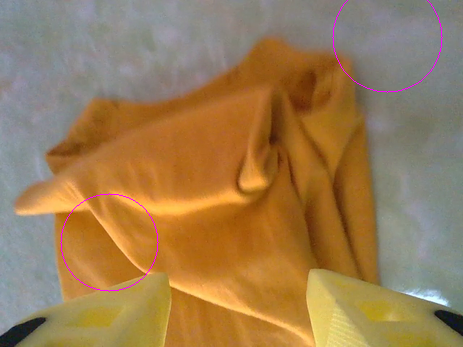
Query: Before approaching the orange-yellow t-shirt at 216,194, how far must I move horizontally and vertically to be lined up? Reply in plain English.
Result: Move the gripper 0.9 centimeters to the left and 1.4 centimeters up.
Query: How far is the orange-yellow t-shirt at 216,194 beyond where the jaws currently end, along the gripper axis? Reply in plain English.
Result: Close to 3.6 centimeters.
